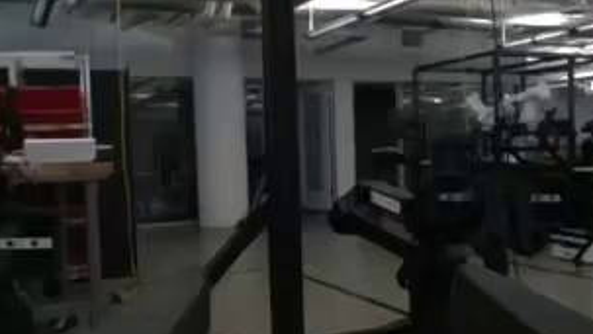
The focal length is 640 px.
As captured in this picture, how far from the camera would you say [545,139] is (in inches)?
193.90

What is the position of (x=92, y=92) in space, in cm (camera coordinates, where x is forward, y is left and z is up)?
(406.1, 131.5, 47.7)

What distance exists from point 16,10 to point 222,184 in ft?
6.837

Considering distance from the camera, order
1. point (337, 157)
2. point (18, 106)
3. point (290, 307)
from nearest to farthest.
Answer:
1. point (290, 307)
2. point (18, 106)
3. point (337, 157)

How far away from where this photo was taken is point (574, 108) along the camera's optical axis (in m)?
4.992

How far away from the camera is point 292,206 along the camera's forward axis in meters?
0.769

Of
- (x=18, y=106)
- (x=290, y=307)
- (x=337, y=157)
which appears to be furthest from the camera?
(x=337, y=157)

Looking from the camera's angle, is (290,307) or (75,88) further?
(75,88)

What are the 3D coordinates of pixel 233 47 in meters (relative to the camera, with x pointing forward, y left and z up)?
(5.181, 0.516, 0.969)

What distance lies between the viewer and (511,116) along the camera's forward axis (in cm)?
496.7

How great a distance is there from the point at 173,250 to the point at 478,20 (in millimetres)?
3041

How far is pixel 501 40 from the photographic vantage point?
197.35 inches

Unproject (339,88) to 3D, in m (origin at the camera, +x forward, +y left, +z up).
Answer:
(5.017, -0.332, 0.612)

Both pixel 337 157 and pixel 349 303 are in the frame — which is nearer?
pixel 349 303

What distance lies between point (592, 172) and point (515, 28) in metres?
1.288

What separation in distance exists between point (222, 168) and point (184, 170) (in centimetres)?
29.7

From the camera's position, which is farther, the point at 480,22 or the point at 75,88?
the point at 480,22

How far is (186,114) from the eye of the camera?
508.7 centimetres

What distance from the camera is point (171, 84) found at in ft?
16.636

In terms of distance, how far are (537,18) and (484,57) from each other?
0.588 meters

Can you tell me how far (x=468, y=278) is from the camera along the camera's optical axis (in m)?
0.102

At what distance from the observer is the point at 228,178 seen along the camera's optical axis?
16.719 ft

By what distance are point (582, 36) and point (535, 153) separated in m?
1.061
